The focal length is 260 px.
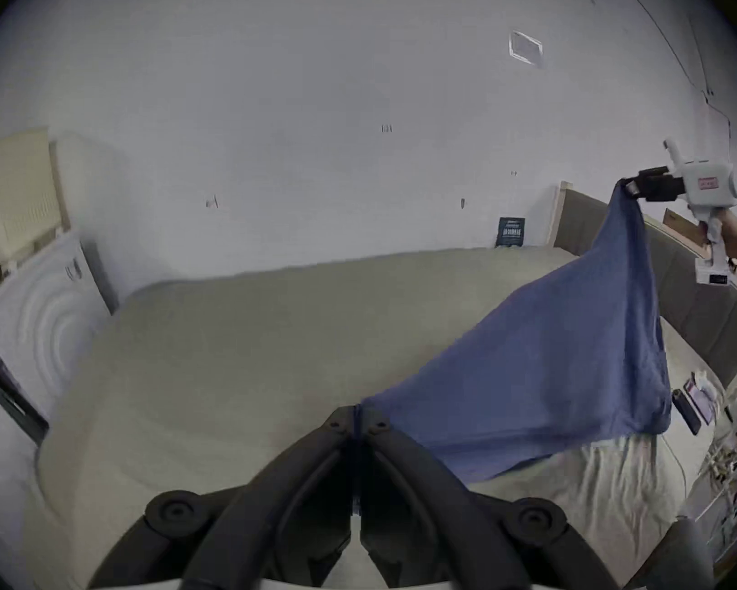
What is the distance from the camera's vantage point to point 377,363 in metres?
0.505

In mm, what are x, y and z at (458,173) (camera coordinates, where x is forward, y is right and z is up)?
(924, 364, 486)

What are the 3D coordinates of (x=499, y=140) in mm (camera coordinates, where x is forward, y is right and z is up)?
(870, 553, 652)

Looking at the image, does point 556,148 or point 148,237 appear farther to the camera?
point 556,148

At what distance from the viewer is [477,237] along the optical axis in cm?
109.8

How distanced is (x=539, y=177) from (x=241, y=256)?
4.525ft

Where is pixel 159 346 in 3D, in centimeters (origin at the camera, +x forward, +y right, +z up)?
(52.1, -54.8, -13.2)

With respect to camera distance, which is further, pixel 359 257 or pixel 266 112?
pixel 359 257

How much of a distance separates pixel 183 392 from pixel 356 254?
0.767 m

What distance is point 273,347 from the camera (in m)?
0.545

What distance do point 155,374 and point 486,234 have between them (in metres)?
1.312

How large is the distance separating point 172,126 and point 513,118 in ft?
4.324

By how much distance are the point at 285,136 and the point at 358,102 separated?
268mm

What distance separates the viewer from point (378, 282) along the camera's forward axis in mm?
797

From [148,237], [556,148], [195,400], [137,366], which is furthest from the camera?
[556,148]

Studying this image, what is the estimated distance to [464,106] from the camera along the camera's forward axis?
774mm

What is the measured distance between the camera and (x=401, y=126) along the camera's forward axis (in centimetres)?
78.5

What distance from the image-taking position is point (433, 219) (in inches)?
39.53

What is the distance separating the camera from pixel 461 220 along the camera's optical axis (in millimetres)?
1035

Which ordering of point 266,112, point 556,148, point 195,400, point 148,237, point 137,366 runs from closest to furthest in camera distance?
point 195,400, point 137,366, point 266,112, point 148,237, point 556,148

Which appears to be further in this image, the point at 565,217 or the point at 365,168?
the point at 565,217

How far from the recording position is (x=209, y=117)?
614mm

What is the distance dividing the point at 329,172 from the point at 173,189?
57.9 centimetres
